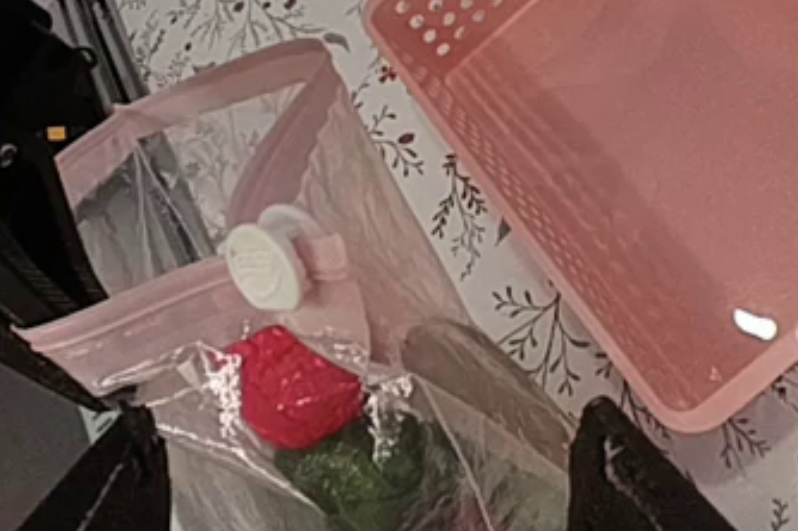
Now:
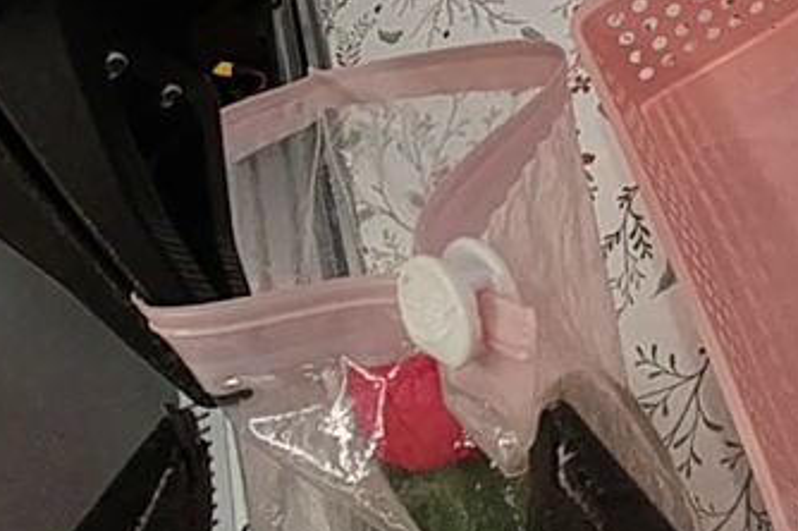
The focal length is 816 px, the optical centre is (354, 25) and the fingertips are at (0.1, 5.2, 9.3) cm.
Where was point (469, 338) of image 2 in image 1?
[296, 281]
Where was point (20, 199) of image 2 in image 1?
out of view
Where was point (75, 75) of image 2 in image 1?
out of view
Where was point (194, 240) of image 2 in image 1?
[55, 272]
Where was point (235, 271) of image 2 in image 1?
[96, 291]
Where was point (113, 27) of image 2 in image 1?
out of view
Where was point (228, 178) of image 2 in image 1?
[75, 217]
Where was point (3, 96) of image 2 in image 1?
out of view
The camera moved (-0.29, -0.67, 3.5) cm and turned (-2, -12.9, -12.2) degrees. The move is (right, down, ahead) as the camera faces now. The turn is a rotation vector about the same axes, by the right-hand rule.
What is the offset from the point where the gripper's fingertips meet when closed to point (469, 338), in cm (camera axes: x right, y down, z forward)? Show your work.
In image 1: (296, 281)
Lens distortion: too large to triangulate
Depth by eye ≈ 10.1 cm
Right of the camera ≈ 1.5 cm
Down from the camera ≈ 4.1 cm
From the fingertips = (right, down, depth) - fingertips = (1.5, 4.1, 10.1) - (0.1, 5.2, 9.3) = (1.4, -1.1, 0.8) cm
Between the fingers? maybe
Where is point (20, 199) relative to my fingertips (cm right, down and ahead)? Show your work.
In image 1: out of view, so can't triangulate
Depth by eye ≈ 13.0 cm
Right of the camera ≈ -5.7 cm
Down from the camera ≈ 3.0 cm
From the fingertips = (right, down, depth) - fingertips = (-5.7, 3.0, 13.0) - (0.1, 5.2, 9.3) = (-5.8, -2.2, 3.7) cm
Between the fingers? no
